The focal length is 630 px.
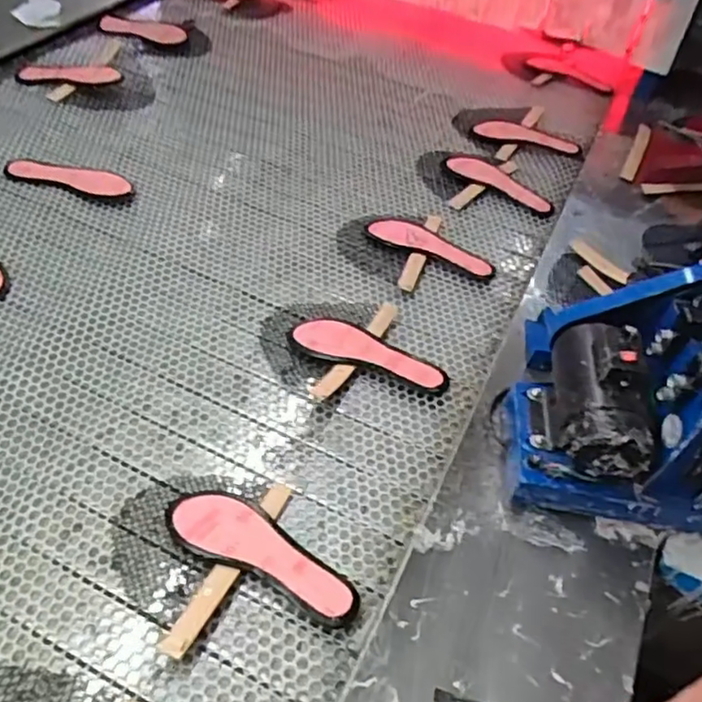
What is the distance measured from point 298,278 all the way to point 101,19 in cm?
93.9

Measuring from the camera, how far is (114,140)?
1.174 m

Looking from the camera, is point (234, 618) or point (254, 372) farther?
point (254, 372)

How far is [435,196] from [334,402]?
0.504 meters

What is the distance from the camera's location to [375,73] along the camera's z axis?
147.6cm

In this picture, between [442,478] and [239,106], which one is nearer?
[442,478]

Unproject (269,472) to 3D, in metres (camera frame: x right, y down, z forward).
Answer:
(-0.099, 0.147, 0.764)

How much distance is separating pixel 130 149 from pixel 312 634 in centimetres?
92.8

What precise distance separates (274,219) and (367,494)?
54.5 centimetres

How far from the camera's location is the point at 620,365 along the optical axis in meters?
0.647

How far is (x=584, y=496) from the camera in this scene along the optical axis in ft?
2.321

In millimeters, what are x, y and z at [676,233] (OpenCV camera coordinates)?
(559, -201, 1106)

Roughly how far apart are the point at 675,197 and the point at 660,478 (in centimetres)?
70.1

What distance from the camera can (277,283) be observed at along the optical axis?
0.986 m

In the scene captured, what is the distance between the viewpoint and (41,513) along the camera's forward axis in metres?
0.698

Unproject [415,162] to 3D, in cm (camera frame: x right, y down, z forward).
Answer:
(12.6, -36.8, 124.8)

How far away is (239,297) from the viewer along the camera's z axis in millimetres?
954

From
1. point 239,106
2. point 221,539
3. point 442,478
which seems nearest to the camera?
point 221,539

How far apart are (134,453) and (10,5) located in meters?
1.234

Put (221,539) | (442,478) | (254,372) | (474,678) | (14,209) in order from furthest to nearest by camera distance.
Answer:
(14,209)
(254,372)
(442,478)
(221,539)
(474,678)

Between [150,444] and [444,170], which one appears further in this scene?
[444,170]

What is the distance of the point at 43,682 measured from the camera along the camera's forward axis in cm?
58.9

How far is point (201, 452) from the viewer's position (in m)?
0.775
